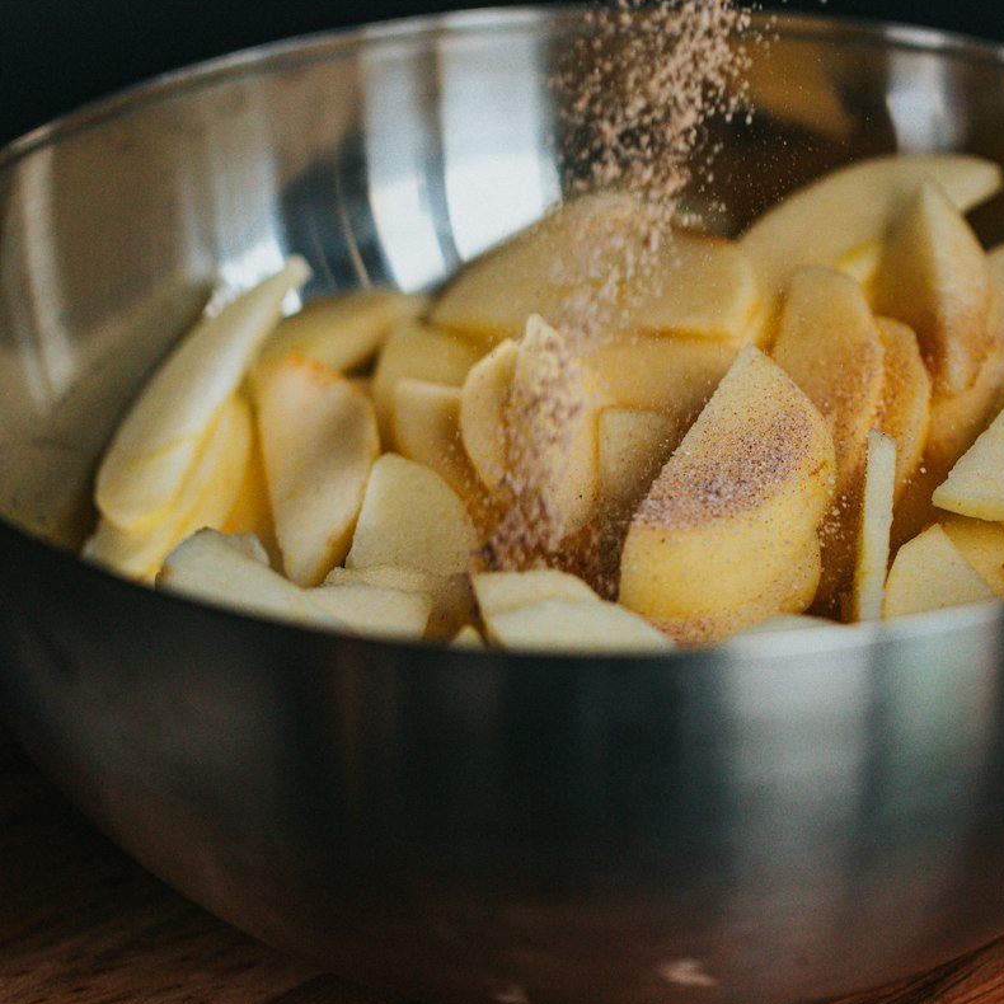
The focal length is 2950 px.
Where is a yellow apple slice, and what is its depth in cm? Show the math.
Location: (590, 280)
Edges: (441, 295), (753, 276)
Span in the image = sqrt((753 - 441)^2 + (295 - 276)^2) = 313 px
True span: about 6.8 cm
Distance from the camera = focal length * true span / span in the image = 2950 * 6.8 / 313 = 64.1 cm
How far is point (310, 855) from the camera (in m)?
0.470
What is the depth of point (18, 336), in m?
0.617
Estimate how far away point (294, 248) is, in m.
0.673
